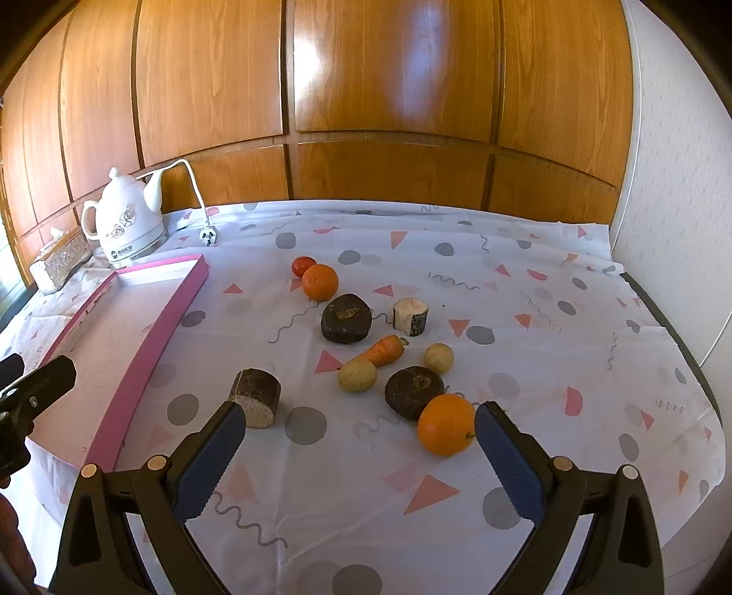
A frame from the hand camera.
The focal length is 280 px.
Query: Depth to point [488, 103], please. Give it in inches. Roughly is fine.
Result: 14 in
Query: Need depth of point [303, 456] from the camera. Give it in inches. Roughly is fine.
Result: 7 in
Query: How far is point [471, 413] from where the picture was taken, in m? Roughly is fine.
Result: 0.16 m
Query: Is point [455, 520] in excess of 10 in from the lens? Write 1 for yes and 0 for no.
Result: 0
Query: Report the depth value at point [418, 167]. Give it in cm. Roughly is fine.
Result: 46 cm
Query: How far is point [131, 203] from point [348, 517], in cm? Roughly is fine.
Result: 57 cm
